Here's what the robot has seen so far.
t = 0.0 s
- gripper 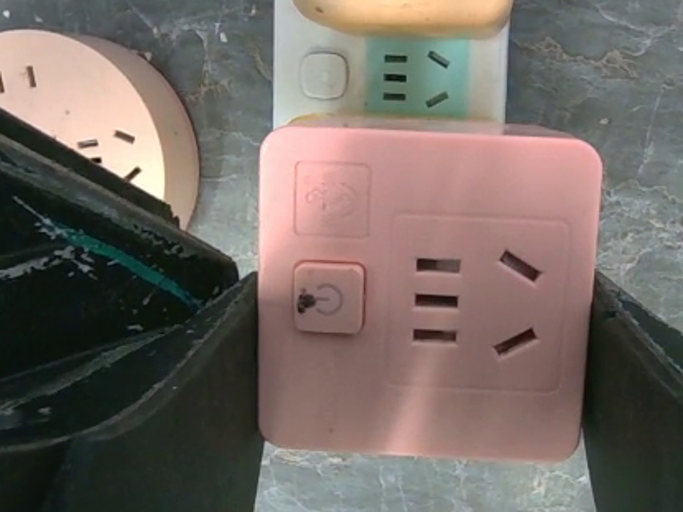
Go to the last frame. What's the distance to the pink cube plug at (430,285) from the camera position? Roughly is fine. approximately 12 centimetres
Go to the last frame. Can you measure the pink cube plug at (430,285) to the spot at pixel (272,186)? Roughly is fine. approximately 3 centimetres
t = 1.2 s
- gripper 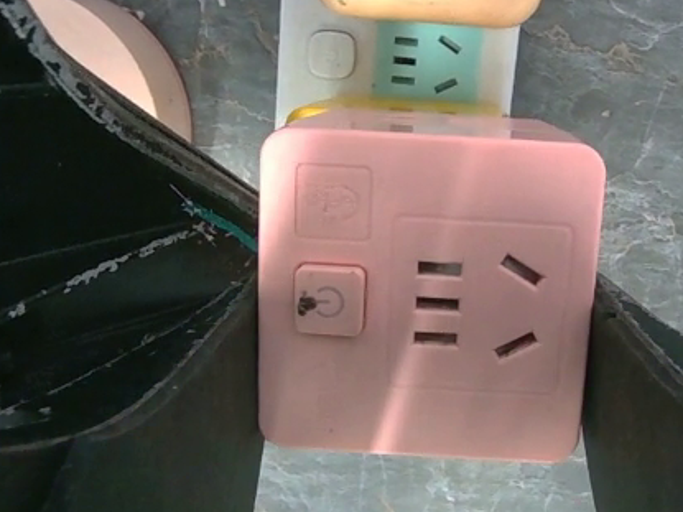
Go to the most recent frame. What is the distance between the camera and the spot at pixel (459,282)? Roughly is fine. approximately 12 centimetres
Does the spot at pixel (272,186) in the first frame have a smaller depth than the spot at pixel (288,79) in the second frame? yes
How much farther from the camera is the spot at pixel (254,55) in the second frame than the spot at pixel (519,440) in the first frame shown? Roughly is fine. 14 centimetres
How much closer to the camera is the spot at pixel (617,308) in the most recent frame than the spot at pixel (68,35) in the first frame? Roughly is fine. 14 centimetres
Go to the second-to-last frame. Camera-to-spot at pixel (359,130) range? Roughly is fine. approximately 12 centimetres
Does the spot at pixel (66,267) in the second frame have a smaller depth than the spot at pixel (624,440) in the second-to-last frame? no
